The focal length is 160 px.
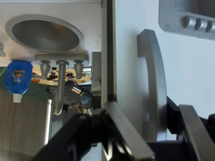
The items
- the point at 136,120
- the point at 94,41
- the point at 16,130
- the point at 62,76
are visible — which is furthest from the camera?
the point at 16,130

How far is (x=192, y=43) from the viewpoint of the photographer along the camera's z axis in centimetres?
19.7

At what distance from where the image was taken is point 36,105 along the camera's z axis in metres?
3.138

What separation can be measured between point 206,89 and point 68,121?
6.51 inches

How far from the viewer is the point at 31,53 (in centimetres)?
45.5

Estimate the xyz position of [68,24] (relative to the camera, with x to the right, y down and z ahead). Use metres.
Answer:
(-0.077, -0.109, 0.322)

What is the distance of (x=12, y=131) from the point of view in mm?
2698

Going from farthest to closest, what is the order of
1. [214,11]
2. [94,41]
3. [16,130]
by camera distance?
1. [16,130]
2. [94,41]
3. [214,11]

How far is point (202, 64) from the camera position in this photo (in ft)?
0.649

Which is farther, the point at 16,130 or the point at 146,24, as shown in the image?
the point at 16,130

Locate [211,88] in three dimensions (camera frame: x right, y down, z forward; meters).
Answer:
(0.123, 0.009, 0.194)

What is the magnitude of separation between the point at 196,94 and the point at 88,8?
0.212 meters

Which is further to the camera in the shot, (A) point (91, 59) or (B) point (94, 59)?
(A) point (91, 59)

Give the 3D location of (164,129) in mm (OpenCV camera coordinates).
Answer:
(47, 41, 134)

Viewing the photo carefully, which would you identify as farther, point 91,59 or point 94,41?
point 91,59

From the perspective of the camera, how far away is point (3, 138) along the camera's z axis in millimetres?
2573

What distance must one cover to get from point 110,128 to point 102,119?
0.015m

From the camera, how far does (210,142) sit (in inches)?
3.28

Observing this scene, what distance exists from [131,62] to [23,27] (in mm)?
292

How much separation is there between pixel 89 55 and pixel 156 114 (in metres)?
0.361

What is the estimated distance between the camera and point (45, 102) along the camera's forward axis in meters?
3.293

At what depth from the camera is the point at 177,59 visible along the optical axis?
187 millimetres

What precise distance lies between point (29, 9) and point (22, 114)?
3.014 metres
